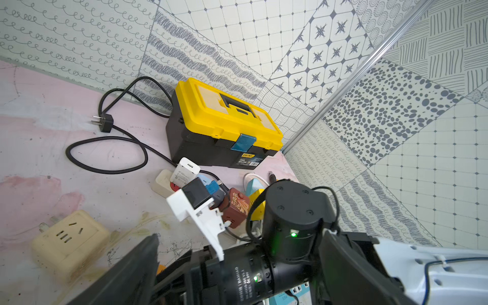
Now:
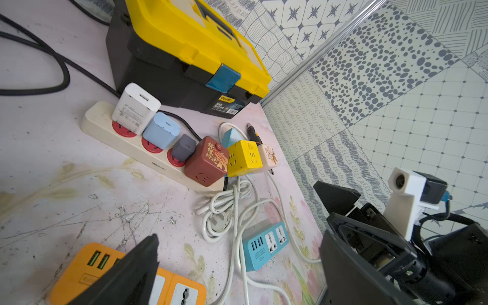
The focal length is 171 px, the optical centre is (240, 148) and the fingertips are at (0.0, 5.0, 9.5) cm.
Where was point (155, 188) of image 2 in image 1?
[196, 230]
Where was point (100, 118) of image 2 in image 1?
[163, 181]
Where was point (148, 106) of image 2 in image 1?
[192, 171]
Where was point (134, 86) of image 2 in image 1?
[185, 159]
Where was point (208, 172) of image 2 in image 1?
[233, 216]
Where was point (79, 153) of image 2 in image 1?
[150, 205]
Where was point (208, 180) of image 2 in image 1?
[234, 222]
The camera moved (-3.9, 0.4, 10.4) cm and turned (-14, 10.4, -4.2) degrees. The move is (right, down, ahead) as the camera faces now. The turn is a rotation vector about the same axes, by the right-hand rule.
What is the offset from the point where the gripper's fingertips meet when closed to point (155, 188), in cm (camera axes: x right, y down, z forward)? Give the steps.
In image 1: (196, 230)
Lens distortion: small
Without the rotation = (196, 230) rotated by (14, -10.4, 4.2) degrees = (162, 182)
Shift in x = 162 - 155 = 7 px, too small to triangulate
Estimated depth ≈ 28.6 cm
Right of the camera ≈ -14.2 cm
Down from the camera ≈ 6.3 cm
From the fingertips = (right, down, depth) - fingertips = (-14.2, 6.3, 28.6) - (0.0, 5.0, 9.5) = (-14.2, 1.3, 19.1) cm
Between the fingers? no
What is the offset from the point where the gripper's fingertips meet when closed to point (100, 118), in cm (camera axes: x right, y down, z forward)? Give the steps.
In image 1: (163, 181)
Lens distortion: small
Without the rotation = (163, 181) rotated by (14, -10.4, 4.2) degrees = (122, 133)
Shift in x = 122 - 100 = 22 px
Pixels from centre = 122 - 240 = -118 px
Depth = (focal length × move right - pixels from centre × move ahead) / shift = (171 × (-3.9) - (-118) × 10.4) / 22 = (-666.9 - (-1227.2)) / 22 = 560.3 / 22 = 25.5 cm
Right of the camera ≈ -21.0 cm
Down from the camera ≈ -4.1 cm
From the fingertips = (right, down, depth) - fingertips = (-21.0, -4.1, 25.5) - (0.0, 5.0, 9.5) = (-21.0, -9.1, 16.0) cm
Between the fingers? no
